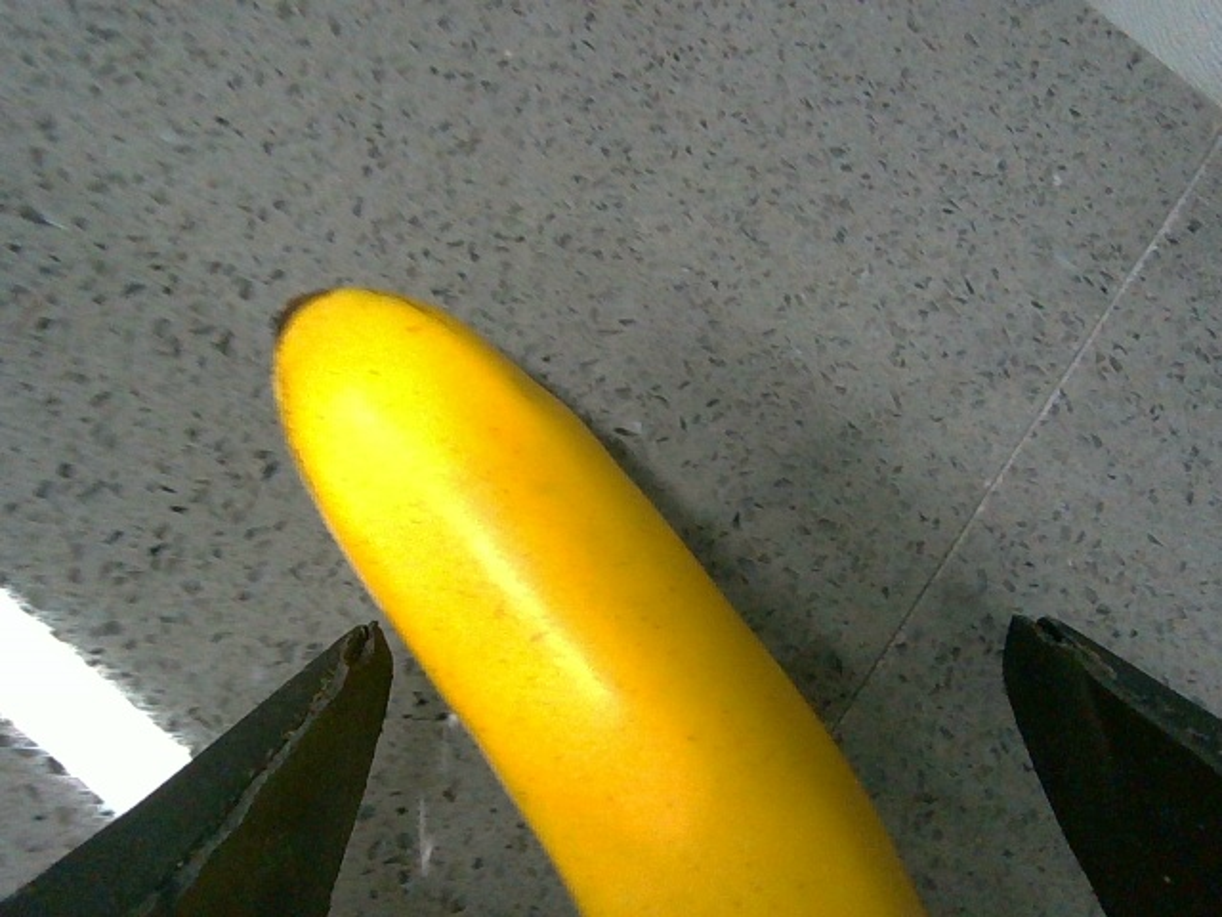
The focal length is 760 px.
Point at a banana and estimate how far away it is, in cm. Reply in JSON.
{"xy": [680, 784], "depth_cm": 8.0}
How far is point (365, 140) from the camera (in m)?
0.140
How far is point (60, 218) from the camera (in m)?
0.128
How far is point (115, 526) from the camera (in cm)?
11.6
